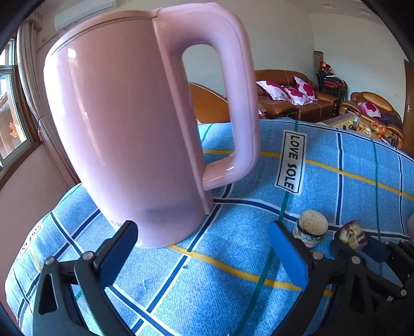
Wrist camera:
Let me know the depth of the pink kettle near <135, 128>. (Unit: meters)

About 0.095 meters from the camera.

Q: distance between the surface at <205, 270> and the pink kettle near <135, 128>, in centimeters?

Best guess: 13.0 centimeters.

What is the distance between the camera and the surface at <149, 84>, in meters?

0.086 meters from the camera.

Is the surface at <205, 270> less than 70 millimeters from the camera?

nope

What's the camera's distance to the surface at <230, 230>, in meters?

That's 0.161 meters.

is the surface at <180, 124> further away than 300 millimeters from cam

nope

